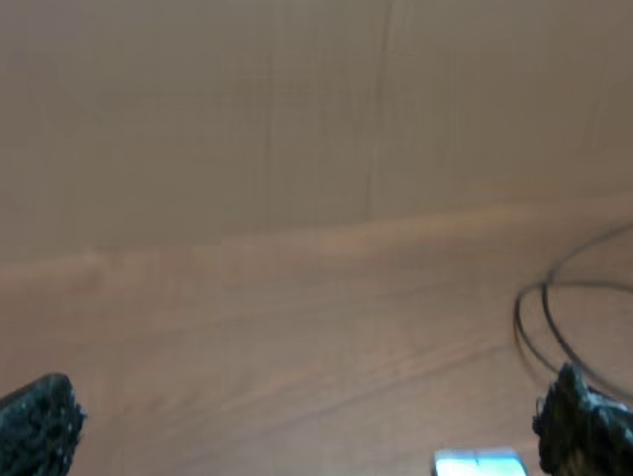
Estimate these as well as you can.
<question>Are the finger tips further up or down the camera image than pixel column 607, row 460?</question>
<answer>up</answer>
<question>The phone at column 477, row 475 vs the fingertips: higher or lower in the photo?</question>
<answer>lower</answer>
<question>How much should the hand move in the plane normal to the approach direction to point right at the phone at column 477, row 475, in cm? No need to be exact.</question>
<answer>right: 13 cm / down: 28 cm</answer>
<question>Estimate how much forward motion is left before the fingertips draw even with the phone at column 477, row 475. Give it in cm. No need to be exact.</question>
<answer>20 cm</answer>
